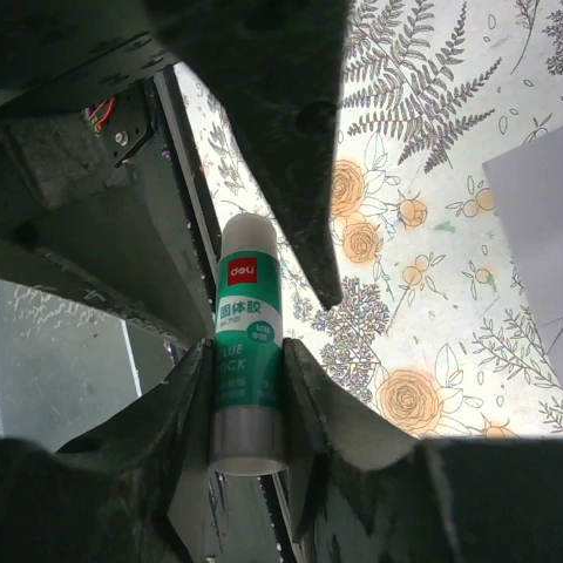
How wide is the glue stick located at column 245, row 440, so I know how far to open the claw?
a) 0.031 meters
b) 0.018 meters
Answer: b) 0.018 meters
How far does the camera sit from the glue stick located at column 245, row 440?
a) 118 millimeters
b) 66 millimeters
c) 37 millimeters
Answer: a) 118 millimeters
